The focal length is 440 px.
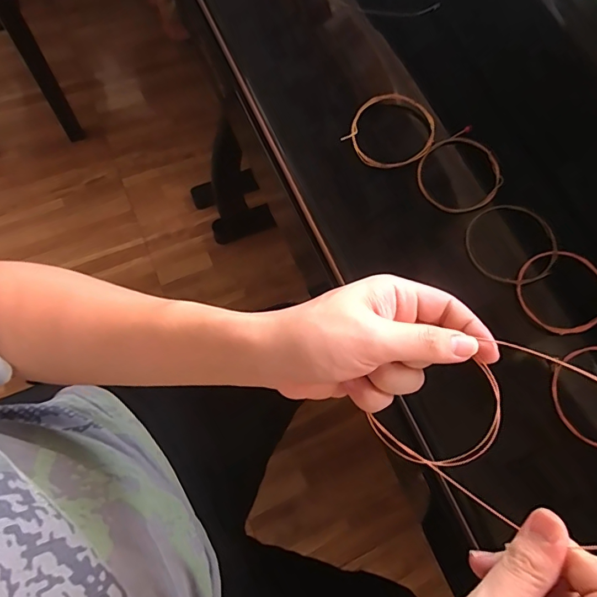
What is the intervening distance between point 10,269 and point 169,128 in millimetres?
1121

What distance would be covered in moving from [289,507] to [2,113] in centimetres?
139.7

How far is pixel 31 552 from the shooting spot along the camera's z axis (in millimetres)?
227

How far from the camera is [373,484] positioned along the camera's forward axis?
1.01 meters

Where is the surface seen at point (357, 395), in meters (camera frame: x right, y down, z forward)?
(0.035, 0.058, 0.260)

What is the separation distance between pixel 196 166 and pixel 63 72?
61.1cm

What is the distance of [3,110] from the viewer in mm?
1334

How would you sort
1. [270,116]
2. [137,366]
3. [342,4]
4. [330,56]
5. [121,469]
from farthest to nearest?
1. [270,116]
2. [330,56]
3. [342,4]
4. [121,469]
5. [137,366]

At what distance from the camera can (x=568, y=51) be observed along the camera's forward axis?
1.661 ft

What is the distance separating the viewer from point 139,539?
319 mm

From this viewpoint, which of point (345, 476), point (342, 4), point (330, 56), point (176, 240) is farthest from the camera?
point (330, 56)

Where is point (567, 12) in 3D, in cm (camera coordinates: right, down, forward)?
(29.0, -30.8, 46.5)

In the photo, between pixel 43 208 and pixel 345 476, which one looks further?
pixel 43 208

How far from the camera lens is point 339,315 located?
9.04 inches

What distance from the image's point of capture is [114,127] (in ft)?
4.27

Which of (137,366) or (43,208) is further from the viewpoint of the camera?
(43,208)

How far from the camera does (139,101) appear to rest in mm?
1357

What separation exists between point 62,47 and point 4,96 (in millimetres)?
244

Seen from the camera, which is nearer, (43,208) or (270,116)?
(43,208)

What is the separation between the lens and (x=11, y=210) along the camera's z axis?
1193 millimetres

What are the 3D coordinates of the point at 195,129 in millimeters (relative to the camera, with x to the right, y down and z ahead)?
(-304, -497, 1277)

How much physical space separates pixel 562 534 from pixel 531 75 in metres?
0.54

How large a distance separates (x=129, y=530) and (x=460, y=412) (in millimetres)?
604
